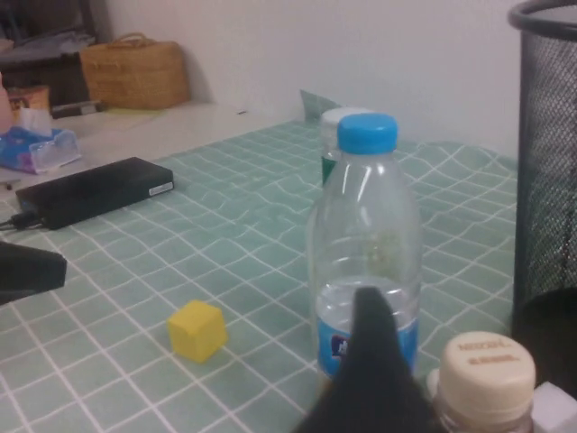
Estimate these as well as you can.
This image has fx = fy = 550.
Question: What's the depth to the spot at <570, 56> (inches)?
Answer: roughly 12.0 in

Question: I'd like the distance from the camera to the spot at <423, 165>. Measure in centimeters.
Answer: roughly 82.4 cm

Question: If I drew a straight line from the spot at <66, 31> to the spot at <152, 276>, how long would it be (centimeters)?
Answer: roughly 131.0 cm

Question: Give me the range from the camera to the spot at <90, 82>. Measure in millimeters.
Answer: roughly 1348 mm

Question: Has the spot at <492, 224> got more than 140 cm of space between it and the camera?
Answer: no

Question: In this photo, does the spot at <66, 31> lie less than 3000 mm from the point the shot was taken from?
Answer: yes

